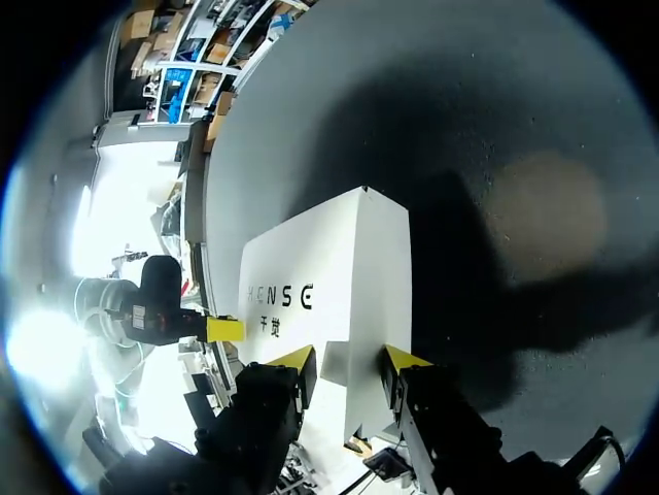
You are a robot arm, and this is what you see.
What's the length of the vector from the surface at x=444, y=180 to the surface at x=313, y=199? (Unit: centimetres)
13.0
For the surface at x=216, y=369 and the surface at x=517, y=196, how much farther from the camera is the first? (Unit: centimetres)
102.8
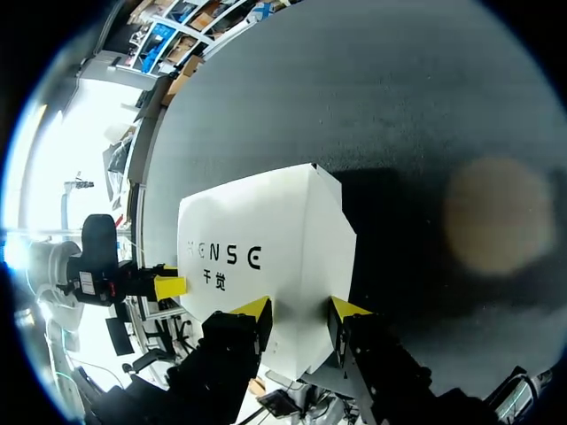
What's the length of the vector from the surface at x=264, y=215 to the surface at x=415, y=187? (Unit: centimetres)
10.7
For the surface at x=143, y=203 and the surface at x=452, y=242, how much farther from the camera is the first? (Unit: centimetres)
86.3
